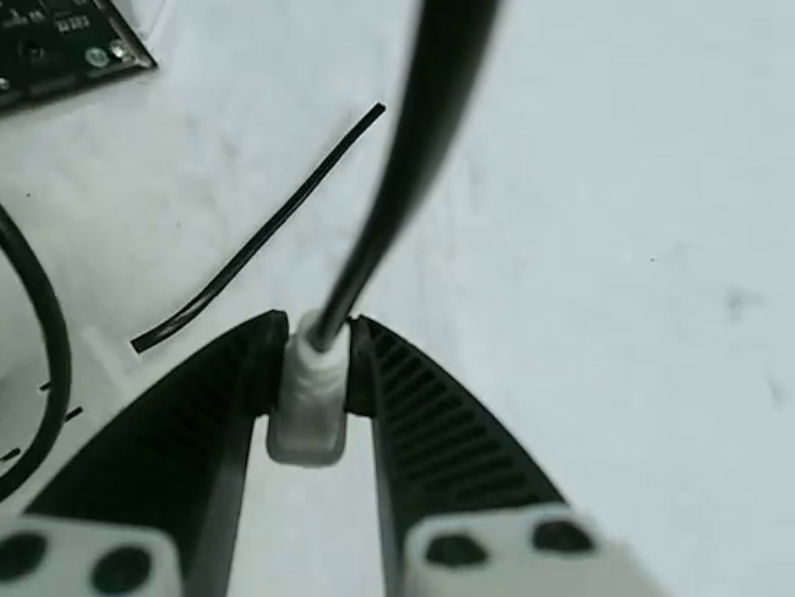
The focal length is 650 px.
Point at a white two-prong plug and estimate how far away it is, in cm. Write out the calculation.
Pixel: (307, 402)
Edge pixels: (280, 384), (346, 394)
Size in the image = √((346 - 280)² + (394 - 384)²) = 67 px
Actual size ≈ 1.3 cm
Depth = focal length · actual size / size in the image = 650 · 1.3 / 67 = 12.6 cm
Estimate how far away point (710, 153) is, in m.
0.267
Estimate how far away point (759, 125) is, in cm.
27.3
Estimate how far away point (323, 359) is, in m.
0.122
